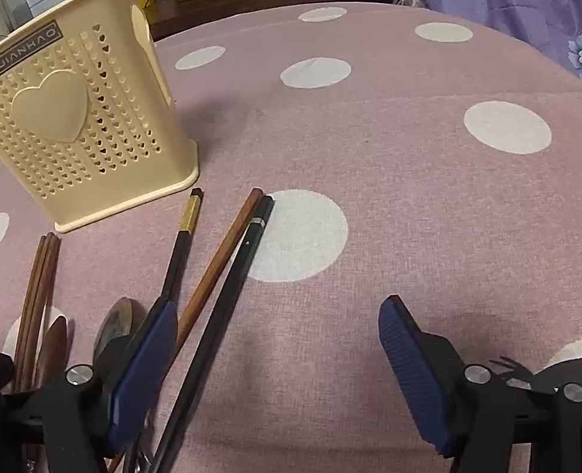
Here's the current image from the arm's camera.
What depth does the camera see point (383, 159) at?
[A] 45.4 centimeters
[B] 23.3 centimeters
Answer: [B]
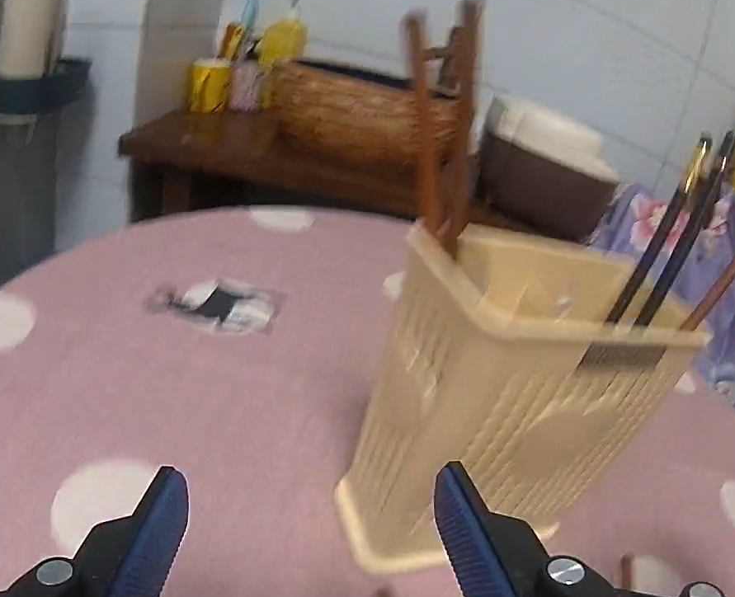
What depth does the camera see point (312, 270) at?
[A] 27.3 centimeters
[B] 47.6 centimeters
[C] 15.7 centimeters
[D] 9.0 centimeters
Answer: [B]
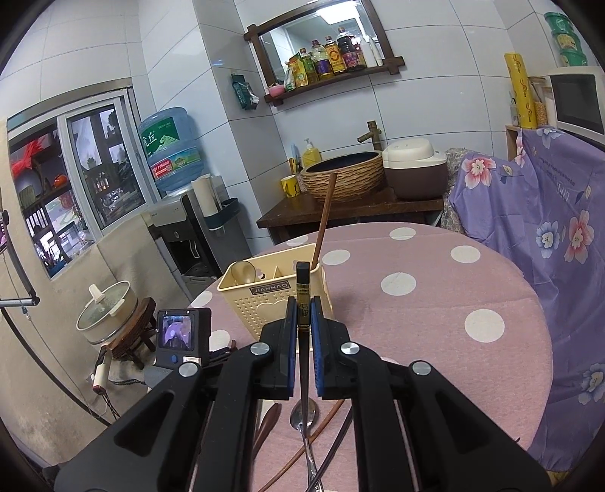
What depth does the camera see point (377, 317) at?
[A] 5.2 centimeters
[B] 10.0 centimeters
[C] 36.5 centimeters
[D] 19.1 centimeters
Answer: [C]
